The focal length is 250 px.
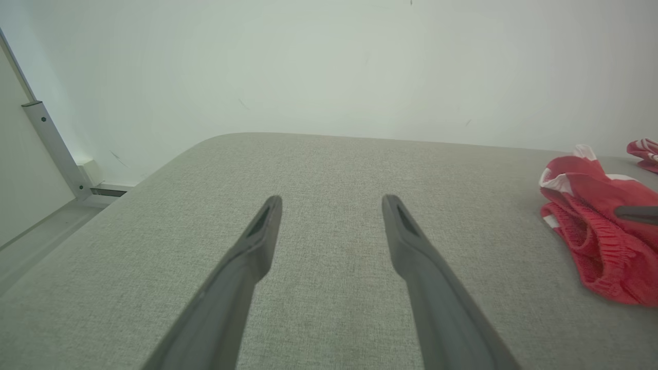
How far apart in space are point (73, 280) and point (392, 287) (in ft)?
0.948

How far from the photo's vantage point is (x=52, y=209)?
0.668 m

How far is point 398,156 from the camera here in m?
0.401

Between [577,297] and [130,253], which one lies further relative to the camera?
[130,253]

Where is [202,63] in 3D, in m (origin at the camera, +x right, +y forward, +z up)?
(-0.317, 0.618, 0.333)

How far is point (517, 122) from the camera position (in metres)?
0.618

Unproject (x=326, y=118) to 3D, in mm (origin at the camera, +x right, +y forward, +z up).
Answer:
(-6, 662, 206)

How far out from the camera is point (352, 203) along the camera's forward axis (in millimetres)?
294

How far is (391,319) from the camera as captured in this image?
194mm

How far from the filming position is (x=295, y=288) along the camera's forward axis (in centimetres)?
21.2

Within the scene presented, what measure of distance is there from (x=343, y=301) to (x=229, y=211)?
0.542ft

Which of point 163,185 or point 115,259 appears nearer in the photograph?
point 115,259

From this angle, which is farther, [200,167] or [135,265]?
[200,167]

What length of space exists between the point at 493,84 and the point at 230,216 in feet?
2.144

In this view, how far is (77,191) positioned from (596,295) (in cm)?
111.1

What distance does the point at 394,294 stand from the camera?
0.684 ft

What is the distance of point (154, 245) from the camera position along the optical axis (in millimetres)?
249
